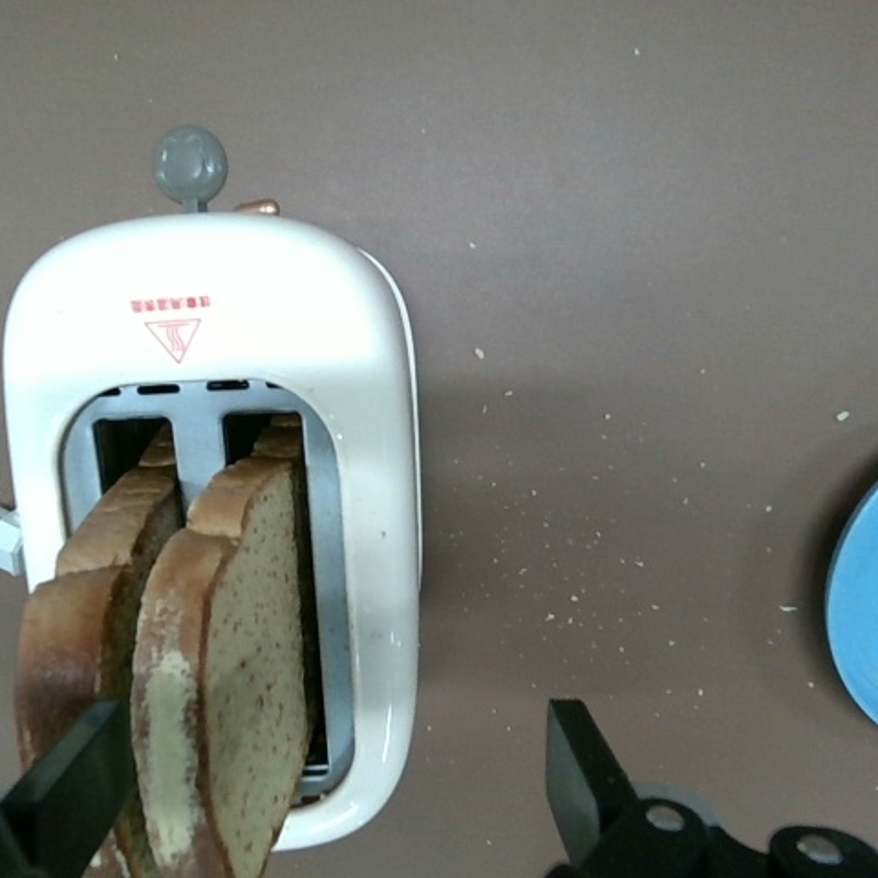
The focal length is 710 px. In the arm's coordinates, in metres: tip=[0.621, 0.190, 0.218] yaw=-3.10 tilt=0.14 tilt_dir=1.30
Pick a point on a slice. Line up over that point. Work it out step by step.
Slice: pixel (218, 686)
Spot straight below the gripper: (361, 594)
Offset right in the image ≈ -0.029 m
Offset up in the image ≈ 0.005 m (measured in the arm's xy plane; from this camera angle, the point appears below the landing spot)
Image right, in the arm's axes = (cos(yaw), sin(yaw)) = (cos(-3.10), sin(-3.10)) = (-0.999, -0.042)
Image up, in the arm's axes = (-sin(yaw), cos(yaw)) = (0.042, -0.999)
Move = offset right * image right + offset up * image up = -0.029 * (-0.999, -0.042) + 0.005 * (0.042, -0.999) = (0.029, -0.004) m
New position = tip + move = (0.621, 0.190) + (0.029, -0.004) = (0.650, 0.186) m
Distance to move = sqrt(0.029^2 + (-0.004)^2) = 0.029 m
Lined up to begin with (within 0.02 m)? 0.029 >= 0.02, so no
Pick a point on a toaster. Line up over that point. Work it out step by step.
Toaster: pixel (202, 324)
Spot straight below the gripper: (361, 594)
Offset right in the image ≈ -0.045 m
Offset up in the image ≈ 0.087 m
Image right, in the arm's axes = (cos(yaw), sin(yaw)) = (cos(-3.10), sin(-3.10)) = (-0.999, -0.042)
Image up, in the arm's axes = (-sin(yaw), cos(yaw)) = (0.042, -0.999)
Move = offset right * image right + offset up * image up = -0.045 * (-0.999, -0.042) + 0.087 * (0.042, -0.999) = (0.049, -0.085) m
New position = tip + move = (0.621, 0.190) + (0.049, -0.085) = (0.670, 0.105) m
Distance to move = sqrt(0.049^2 + (-0.085)^2) = 0.098 m
Lined up to begin with (within 0.02 m)? 0.098 >= 0.02, so no
